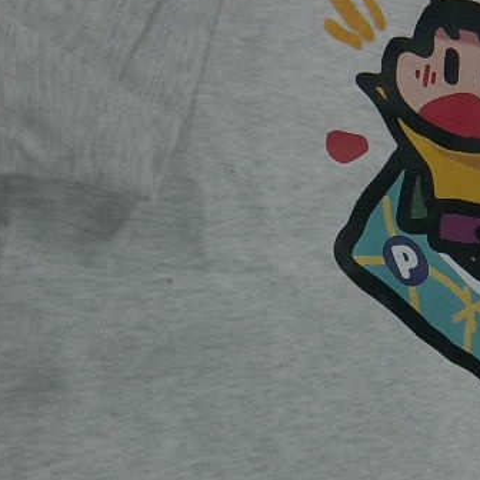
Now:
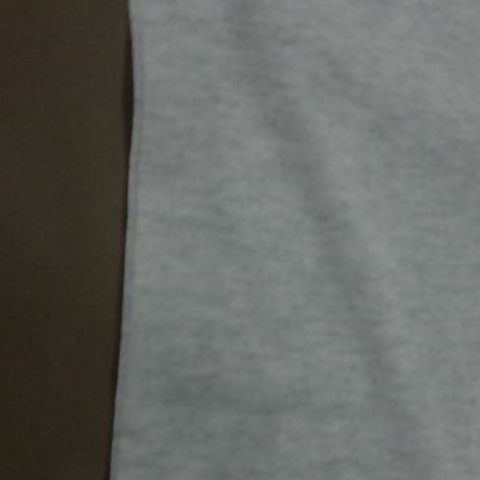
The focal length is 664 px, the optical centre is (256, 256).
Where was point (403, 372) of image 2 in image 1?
out of view
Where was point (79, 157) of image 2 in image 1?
out of view
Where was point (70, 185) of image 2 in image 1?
out of view
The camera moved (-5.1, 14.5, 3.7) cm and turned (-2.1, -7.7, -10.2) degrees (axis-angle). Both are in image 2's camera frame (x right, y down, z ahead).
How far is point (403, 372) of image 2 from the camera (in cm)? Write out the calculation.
Same point in image 1: out of view, so can't triangulate
Depth ~ 20.6 cm
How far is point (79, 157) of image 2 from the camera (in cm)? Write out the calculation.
Same point in image 1: out of view, so can't triangulate
Depth ~ 17.6 cm
